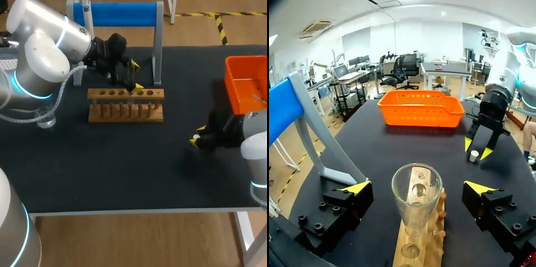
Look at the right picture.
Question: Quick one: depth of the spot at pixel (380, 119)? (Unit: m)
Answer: 0.501 m

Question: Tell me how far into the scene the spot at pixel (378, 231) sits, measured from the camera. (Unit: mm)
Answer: 180 mm

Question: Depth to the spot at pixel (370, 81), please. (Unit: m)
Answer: 4.357 m

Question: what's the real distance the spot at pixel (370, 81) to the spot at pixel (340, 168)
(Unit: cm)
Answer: 467.5 cm

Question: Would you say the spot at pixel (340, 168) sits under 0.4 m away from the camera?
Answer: Yes

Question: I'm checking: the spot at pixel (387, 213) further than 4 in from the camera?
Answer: Yes

